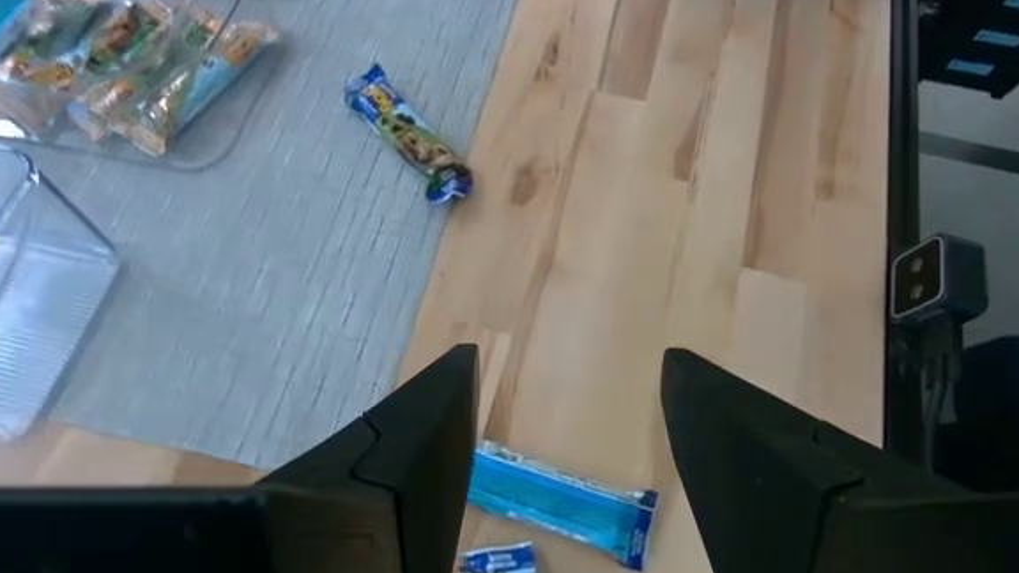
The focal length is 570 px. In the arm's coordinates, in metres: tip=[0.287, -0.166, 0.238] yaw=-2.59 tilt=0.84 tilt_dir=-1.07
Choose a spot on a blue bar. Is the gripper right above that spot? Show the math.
Blue bar: pixel (559, 503)
Spot straight below the gripper: (523, 510)
Offset right in the picture ≈ 0.020 m
Offset up in the picture ≈ 0.003 m
Picture right, in the arm's axes = (cos(yaw), sin(yaw)) = (cos(-2.59), sin(-2.59)) = (-0.852, -0.524)
Picture up, in the arm's axes = (-sin(yaw), cos(yaw)) = (0.524, -0.852)
Move = offset right × picture right + offset up × picture up = 0.020 × (-0.852, -0.524) + 0.003 × (0.524, -0.852) = (-0.015, -0.013) m
Goal = tip + move = (0.287, -0.166) + (-0.015, -0.013) = (0.272, -0.179) m
Distance to move = √((-0.015)² + (-0.013)²) = 0.01985 m
Lined up (within 0.02 m)? 0.01985 < 0.02, so yes
